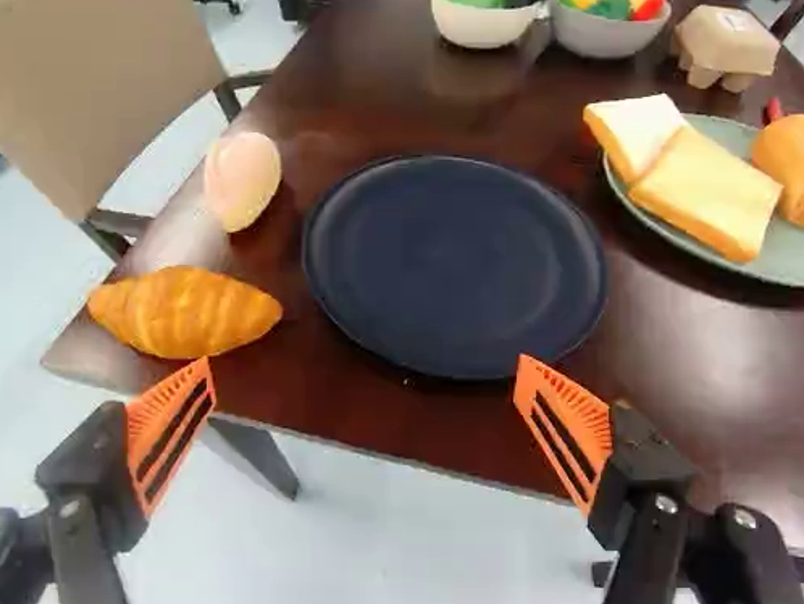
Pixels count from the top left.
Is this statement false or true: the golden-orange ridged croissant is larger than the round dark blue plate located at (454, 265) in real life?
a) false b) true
a) false
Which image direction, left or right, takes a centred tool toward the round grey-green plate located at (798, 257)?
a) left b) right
b) right
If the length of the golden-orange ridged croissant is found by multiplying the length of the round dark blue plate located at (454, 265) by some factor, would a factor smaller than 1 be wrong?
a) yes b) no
b) no
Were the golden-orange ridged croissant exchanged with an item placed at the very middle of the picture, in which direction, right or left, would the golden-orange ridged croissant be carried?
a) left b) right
b) right
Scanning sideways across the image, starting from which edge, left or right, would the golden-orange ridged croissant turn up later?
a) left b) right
b) right
